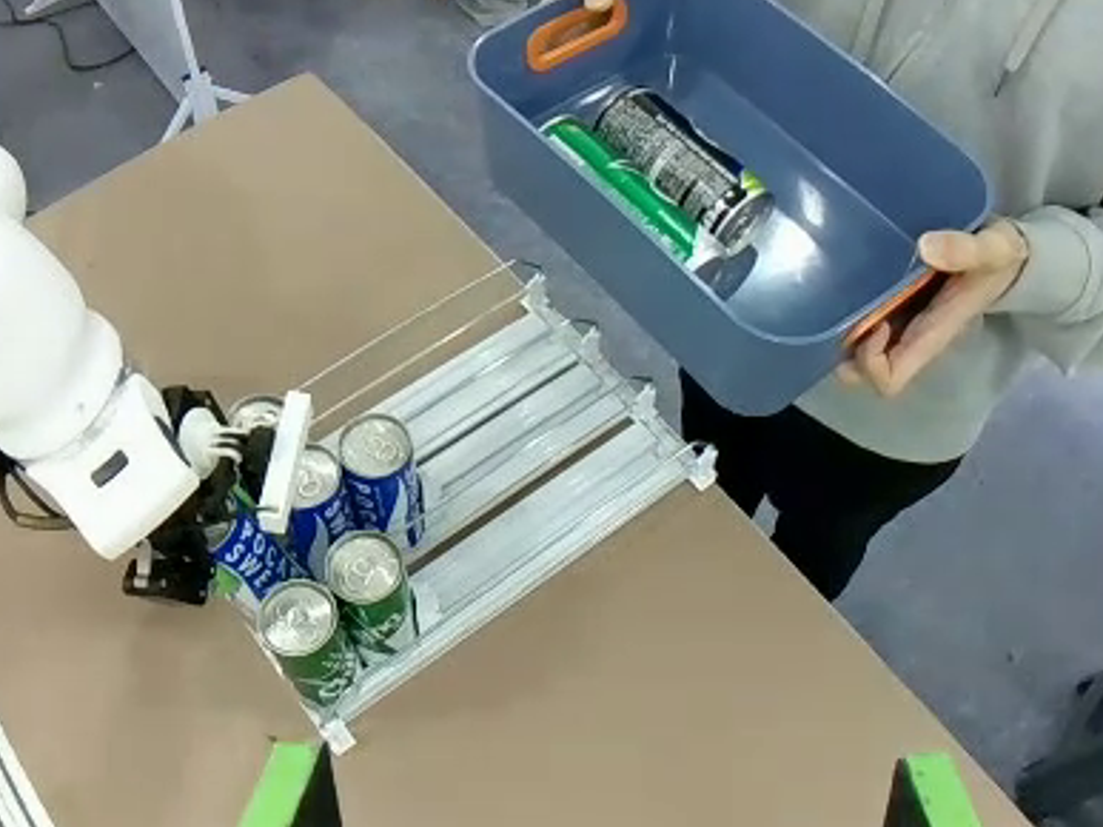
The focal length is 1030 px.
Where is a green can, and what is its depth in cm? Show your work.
Location: (371, 583)
Edges: (341, 604), (409, 582)
Size in the image = sqrt((409 - 341)^2 + (604 - 582)^2) = 71 px
Actual size: about 4.6 cm
Depth = focal length * actual size / size in the image = 1030 * 4.6 / 71 = 66.7 cm
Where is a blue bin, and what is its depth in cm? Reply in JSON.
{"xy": [859, 175], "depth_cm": 63.1}
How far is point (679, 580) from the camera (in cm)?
80.9
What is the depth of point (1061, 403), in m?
2.047
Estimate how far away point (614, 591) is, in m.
0.800
